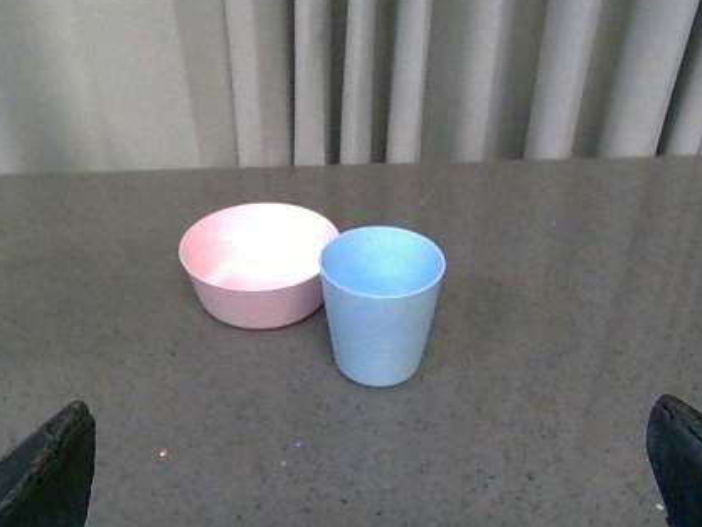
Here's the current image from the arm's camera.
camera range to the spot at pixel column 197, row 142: 27.9 inches
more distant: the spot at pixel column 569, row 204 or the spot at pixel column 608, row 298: the spot at pixel column 569, row 204
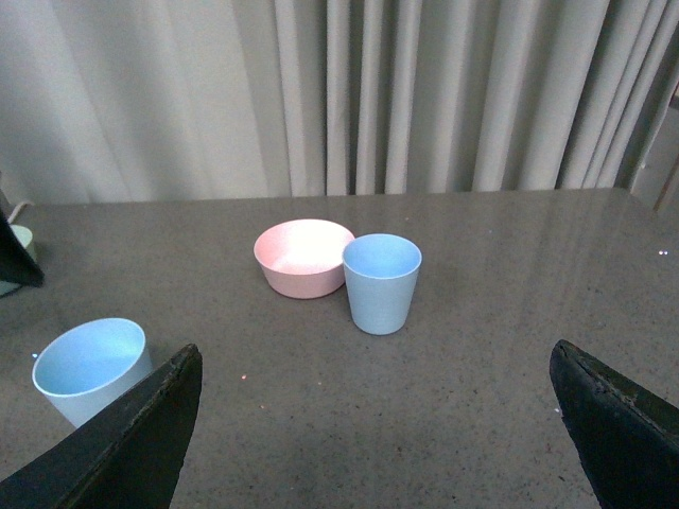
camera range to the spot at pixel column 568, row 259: 21.8 inches
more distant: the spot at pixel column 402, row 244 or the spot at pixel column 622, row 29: the spot at pixel column 622, row 29
